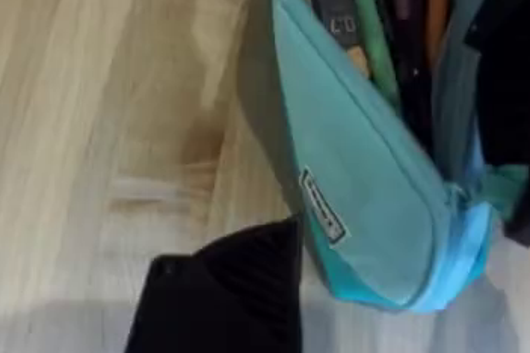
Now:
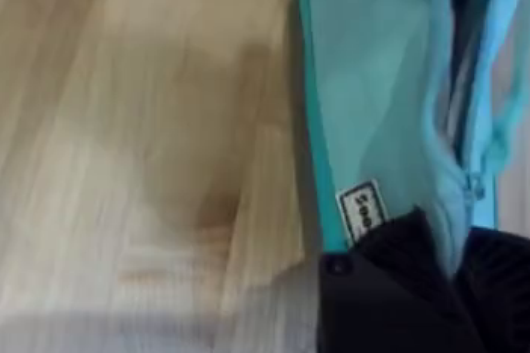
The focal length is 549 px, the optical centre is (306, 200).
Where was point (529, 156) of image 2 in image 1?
hidden
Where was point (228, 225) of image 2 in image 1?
[213, 162]
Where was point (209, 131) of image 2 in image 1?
[195, 67]
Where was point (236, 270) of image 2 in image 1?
[221, 203]
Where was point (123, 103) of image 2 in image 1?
[111, 38]
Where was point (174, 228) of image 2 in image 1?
[161, 160]
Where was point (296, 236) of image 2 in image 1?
[280, 170]
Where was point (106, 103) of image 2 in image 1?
[95, 38]
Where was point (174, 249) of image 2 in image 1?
[161, 180]
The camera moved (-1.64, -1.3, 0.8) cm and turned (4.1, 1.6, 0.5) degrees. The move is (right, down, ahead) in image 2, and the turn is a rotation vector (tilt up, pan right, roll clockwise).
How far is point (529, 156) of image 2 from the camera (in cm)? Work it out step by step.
Match in image 1: hidden, so can't triangulate
Estimated depth ≈ 32.0 cm
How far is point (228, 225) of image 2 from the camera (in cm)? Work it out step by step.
Match in image 1: (213, 162)
Lens distortion: small
With the camera's turn undone = (213, 162) rotated by (-4.1, -1.6, -0.5) degrees = (197, 202)
Parallax in x = 197 - 228 = -31 px
Pixels from centre = 197 - 306 = -109 px
Depth = (focal length × move right - pixels from centre × move ahead) / parallax = (549 × (-1.64) - (-109) × 0.8) / (-31) = (-900.36 - (-87.2)) / (-31) = -813.16 / (-31) = 26.2 cm
